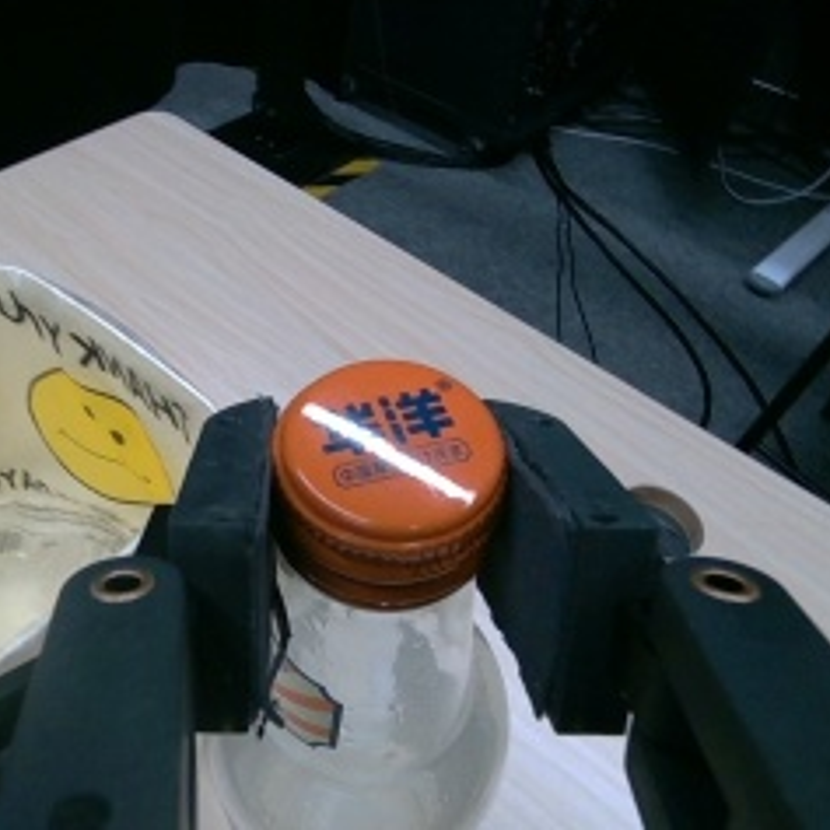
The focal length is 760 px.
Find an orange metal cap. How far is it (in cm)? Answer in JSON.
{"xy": [390, 453], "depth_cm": 8.7}
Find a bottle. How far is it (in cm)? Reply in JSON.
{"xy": [379, 407], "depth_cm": 9.2}
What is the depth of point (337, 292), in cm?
54.5
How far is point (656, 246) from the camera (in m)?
1.631
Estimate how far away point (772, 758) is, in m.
0.050
